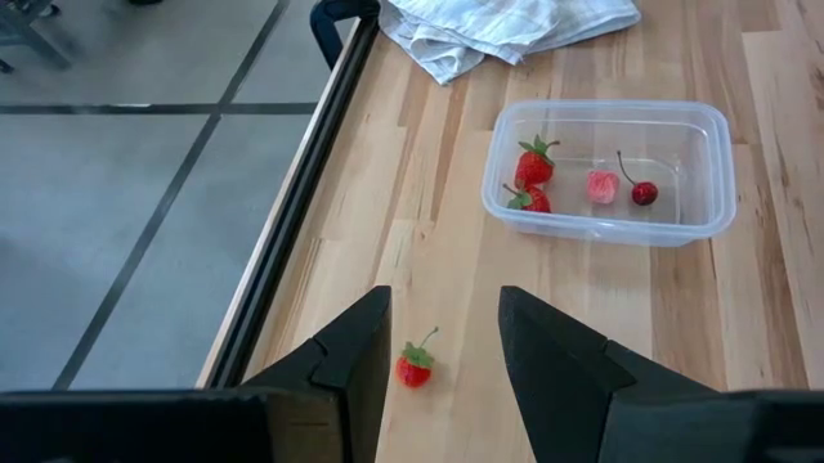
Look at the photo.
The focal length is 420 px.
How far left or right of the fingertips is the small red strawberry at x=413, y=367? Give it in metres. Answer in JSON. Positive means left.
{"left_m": 0.01}

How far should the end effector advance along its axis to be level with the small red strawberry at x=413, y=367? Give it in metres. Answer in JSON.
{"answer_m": 0.16}

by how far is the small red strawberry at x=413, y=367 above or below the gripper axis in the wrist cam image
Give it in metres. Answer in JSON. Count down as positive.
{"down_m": 0.14}

